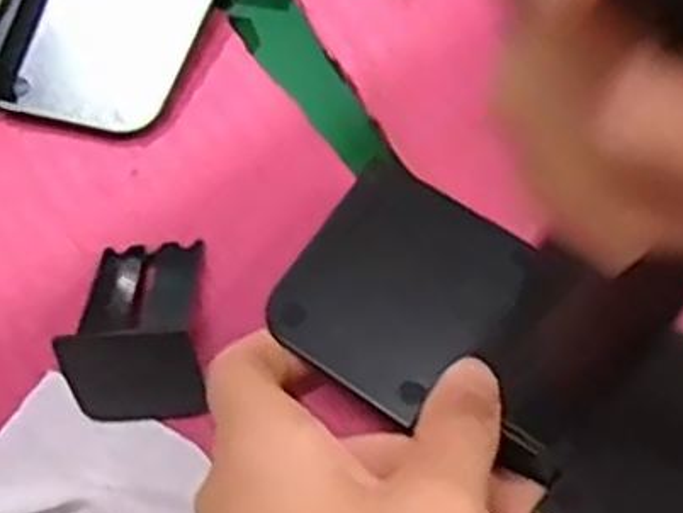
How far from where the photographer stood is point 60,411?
1.028 feet

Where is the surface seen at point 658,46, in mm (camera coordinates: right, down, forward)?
(41, -27, 134)

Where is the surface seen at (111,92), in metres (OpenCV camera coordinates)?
(-0.081, -0.057, 0.366)

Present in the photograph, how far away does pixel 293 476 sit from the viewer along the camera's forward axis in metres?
0.23

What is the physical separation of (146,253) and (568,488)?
0.15 meters

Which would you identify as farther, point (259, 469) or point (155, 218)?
point (155, 218)

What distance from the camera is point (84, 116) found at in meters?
0.36

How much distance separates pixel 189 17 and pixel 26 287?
0.11 metres

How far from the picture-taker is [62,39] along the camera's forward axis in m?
0.37

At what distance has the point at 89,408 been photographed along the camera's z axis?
30.4 cm

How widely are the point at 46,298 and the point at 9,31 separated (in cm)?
10.3

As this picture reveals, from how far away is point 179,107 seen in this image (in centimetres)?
36.8

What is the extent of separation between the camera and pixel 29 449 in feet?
1.00

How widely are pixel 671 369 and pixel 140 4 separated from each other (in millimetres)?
224

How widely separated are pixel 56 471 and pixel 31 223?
0.306 ft

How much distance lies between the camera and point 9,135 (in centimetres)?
36.7

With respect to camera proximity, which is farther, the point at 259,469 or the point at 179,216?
the point at 179,216

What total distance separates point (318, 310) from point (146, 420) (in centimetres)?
6.3

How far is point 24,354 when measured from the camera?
327mm

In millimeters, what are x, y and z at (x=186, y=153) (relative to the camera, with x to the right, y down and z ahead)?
(-54, -35, 359)
